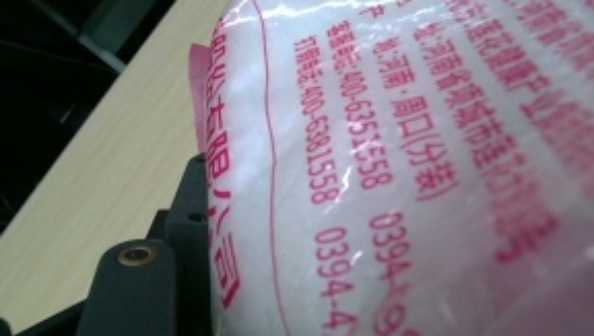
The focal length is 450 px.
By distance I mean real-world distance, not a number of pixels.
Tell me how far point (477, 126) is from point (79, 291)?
0.332 metres

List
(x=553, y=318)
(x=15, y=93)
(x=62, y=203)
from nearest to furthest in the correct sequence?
1. (x=553, y=318)
2. (x=62, y=203)
3. (x=15, y=93)

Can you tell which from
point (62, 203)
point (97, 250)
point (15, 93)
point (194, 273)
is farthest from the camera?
point (15, 93)

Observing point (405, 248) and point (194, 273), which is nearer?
point (405, 248)

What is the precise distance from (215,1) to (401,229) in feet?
1.360

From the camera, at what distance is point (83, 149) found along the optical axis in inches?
17.32

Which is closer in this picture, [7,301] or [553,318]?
[553,318]

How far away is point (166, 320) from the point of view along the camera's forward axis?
63mm

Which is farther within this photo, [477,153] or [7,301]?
[7,301]

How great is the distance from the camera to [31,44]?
4.937 ft

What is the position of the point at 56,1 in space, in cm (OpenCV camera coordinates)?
(-85.7, -59.6, 155.9)

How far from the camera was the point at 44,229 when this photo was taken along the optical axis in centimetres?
40.4

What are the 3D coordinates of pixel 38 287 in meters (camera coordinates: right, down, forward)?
(-0.219, 0.101, 0.359)

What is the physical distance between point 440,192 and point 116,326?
0.049 metres

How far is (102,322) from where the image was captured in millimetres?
60

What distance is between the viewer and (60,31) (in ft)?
4.993

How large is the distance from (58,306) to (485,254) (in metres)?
0.354

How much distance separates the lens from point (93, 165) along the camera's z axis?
0.408 m

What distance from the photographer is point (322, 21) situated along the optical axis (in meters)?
0.092

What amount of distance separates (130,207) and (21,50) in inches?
56.05

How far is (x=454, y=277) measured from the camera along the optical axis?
57mm

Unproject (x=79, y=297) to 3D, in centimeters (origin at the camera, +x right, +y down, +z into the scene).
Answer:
(-16.2, 9.6, 31.7)
